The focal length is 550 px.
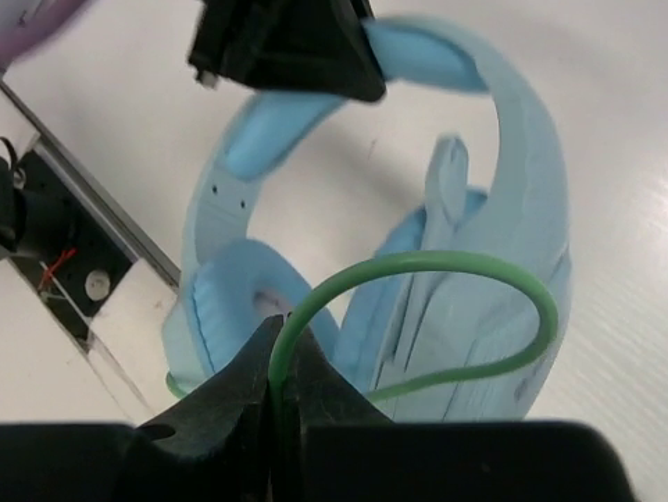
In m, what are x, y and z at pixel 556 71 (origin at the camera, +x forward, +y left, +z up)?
(0.382, -0.152, 0.123)

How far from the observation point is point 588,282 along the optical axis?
1.180 ft

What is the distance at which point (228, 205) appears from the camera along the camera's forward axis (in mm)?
305

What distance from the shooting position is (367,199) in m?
0.42

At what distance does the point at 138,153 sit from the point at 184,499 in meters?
0.52

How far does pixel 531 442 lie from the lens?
34 mm

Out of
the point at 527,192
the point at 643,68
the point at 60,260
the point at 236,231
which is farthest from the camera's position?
the point at 60,260

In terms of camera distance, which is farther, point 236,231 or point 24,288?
point 24,288

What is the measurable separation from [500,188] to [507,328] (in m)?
0.05

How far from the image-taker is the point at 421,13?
1.394 ft

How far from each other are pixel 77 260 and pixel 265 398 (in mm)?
496

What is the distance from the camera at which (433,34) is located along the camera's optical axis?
22.7cm

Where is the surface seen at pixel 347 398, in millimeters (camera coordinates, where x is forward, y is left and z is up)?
(89, -2, -24)

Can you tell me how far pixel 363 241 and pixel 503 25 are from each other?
0.18 meters

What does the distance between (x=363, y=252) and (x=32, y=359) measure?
366 millimetres

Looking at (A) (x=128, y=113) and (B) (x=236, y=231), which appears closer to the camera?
(B) (x=236, y=231)

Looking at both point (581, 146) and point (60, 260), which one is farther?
point (60, 260)

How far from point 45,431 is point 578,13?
0.43m

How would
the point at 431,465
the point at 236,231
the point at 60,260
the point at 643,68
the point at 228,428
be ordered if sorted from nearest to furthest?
the point at 431,465 → the point at 228,428 → the point at 236,231 → the point at 643,68 → the point at 60,260

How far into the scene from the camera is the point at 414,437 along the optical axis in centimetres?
3.4

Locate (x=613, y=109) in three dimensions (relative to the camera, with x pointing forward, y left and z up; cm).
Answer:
(36.6, -18.2, 9.2)

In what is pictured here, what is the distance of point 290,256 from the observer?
442mm

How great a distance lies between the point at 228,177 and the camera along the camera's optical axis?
0.30 meters
